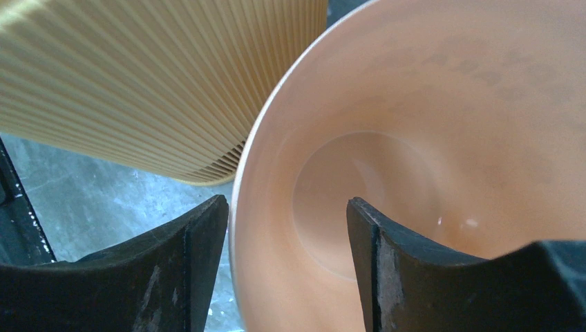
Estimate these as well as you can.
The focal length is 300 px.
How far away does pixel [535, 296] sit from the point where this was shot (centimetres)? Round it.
4 centimetres
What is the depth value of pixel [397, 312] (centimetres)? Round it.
8 centimetres
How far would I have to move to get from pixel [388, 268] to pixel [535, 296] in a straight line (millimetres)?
48 millimetres
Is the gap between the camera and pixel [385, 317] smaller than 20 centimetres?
yes
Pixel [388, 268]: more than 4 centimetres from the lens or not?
yes
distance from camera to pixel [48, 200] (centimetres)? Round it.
36 centimetres
